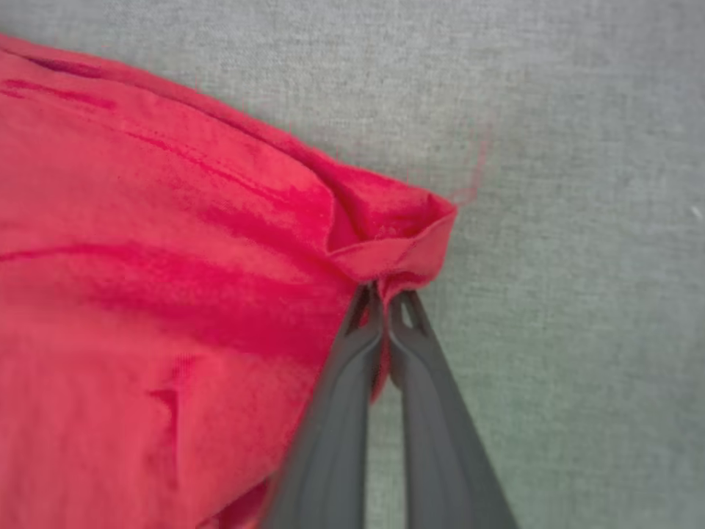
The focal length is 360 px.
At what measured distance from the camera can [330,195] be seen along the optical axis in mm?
115

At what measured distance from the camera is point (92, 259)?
128mm

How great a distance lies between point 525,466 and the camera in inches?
4.44

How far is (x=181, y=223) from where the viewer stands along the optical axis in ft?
0.41

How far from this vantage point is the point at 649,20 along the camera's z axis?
0.352 ft

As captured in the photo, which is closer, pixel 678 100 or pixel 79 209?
pixel 678 100

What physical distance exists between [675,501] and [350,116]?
0.17m

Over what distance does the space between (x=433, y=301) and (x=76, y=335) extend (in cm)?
12.0

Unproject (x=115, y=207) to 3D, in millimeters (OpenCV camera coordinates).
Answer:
(-81, -20, 128)

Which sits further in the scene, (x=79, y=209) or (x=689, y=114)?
(x=79, y=209)

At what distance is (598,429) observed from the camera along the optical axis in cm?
10.9

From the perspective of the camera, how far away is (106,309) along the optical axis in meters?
0.12

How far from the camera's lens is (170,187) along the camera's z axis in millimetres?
127

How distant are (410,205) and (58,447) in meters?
0.14

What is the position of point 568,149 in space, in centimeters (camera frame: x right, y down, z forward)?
(7.0, -3.7, 11.0)

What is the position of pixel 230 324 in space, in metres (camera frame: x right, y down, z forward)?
(-0.039, 0.019, 0.119)

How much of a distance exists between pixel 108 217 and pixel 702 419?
0.694ft

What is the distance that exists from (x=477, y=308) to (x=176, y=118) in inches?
4.69

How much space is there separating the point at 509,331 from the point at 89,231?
0.480 ft

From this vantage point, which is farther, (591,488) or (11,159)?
(11,159)

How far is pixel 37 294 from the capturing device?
0.418ft
